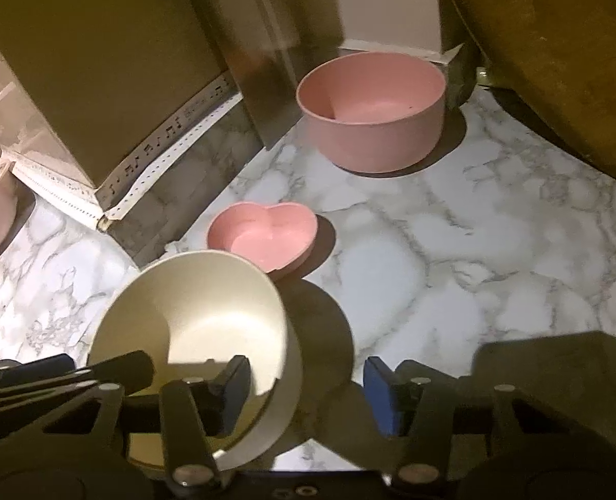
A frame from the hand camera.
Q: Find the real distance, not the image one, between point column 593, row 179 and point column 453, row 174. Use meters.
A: 0.118 meters
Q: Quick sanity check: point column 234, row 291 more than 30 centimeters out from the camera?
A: no
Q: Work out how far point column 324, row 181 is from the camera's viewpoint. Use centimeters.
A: 28.6 centimeters
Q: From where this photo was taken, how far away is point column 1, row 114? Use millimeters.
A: 241 millimeters
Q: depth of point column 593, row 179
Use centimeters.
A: 23.4 centimeters
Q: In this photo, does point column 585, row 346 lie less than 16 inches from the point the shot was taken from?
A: yes
